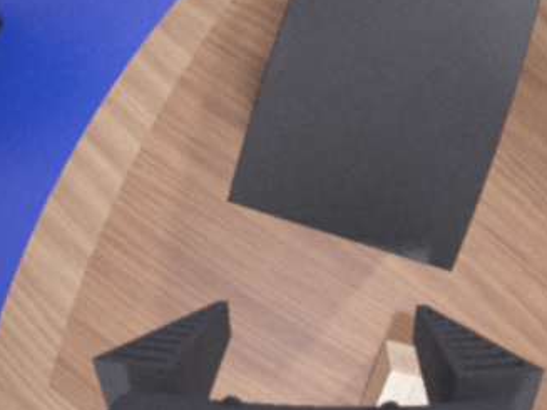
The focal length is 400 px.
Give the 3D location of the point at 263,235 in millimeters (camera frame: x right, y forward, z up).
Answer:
(-6, 221, -16)

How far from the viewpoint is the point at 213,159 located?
21.9 centimetres

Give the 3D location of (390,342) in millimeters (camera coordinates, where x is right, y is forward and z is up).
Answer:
(66, 217, -79)

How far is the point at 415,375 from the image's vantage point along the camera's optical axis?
7.27 inches

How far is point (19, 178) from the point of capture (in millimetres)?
1088

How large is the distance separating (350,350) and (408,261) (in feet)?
0.210

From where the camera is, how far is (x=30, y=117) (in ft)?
3.436

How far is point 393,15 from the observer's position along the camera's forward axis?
11.5 cm

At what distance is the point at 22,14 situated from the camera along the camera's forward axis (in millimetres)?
1005

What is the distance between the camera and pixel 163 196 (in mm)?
228

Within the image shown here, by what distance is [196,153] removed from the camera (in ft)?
0.723

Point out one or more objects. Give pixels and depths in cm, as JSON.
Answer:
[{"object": "box", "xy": [405, 41], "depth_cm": 11.6}]
